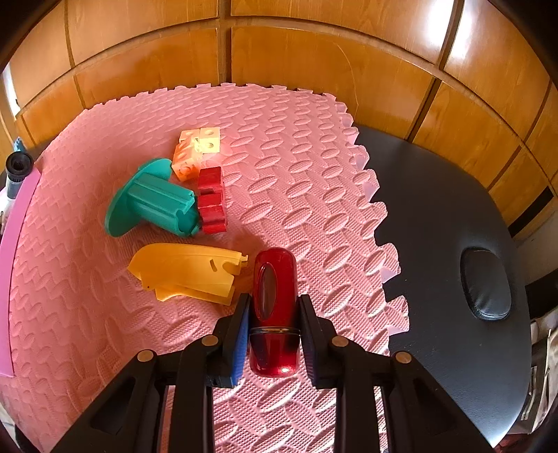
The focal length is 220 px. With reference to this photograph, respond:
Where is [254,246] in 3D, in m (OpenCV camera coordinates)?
(-0.014, 0.002, 0.149)

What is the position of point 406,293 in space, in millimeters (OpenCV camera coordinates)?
(103, 40, 142)

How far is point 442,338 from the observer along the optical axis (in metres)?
0.137

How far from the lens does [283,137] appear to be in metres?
0.219

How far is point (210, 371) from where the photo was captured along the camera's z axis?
0.065 metres

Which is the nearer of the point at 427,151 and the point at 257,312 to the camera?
the point at 257,312

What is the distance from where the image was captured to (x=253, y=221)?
160 mm

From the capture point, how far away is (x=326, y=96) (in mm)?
302

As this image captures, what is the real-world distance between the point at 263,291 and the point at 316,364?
0.161ft

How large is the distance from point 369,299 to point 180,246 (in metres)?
0.127

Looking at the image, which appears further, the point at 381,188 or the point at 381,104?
the point at 381,104

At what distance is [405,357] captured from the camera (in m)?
0.063

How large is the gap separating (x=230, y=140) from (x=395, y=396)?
0.243 meters

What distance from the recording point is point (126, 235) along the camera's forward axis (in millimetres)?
142

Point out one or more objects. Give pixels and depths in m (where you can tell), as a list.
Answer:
- dark oval window (267, 289)
- black table (453, 223): 0.211 m
- pink foam puzzle mat (314, 181): 0.187 m
- red notched block (211, 200): 0.126 m

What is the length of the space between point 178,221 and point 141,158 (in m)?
0.131

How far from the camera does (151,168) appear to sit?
0.136m
